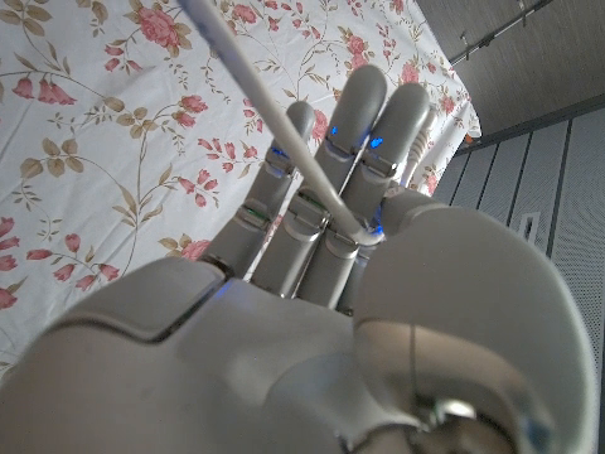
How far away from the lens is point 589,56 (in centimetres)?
142.6

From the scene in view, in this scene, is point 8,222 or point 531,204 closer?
point 8,222

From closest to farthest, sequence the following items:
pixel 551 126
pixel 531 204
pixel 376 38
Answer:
pixel 376 38 < pixel 531 204 < pixel 551 126

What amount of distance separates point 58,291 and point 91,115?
0.229 metres

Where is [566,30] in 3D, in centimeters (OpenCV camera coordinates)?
(140.3, -95.9, 141.5)

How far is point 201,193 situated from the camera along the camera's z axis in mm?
491

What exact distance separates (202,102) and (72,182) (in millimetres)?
222

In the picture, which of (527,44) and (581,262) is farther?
(527,44)

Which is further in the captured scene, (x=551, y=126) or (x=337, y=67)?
(x=551, y=126)

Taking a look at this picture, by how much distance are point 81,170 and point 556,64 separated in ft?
7.286

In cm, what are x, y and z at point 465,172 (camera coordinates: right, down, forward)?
(119.0, -36.6, 196.0)

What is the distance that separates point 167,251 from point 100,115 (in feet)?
0.660

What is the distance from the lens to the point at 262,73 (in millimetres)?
567

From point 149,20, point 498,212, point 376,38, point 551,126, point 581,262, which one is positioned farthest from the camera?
point 551,126

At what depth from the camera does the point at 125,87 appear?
45.0 centimetres

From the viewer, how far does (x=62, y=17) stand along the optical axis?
420 mm

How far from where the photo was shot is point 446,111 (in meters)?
0.885

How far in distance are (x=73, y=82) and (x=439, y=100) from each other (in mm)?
892

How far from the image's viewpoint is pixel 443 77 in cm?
89.4

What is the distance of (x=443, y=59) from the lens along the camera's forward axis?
35.65 inches

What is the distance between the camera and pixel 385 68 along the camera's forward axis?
75.2 centimetres

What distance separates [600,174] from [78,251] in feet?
6.281

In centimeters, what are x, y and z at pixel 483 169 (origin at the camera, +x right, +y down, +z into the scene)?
(124.8, -36.3, 184.8)
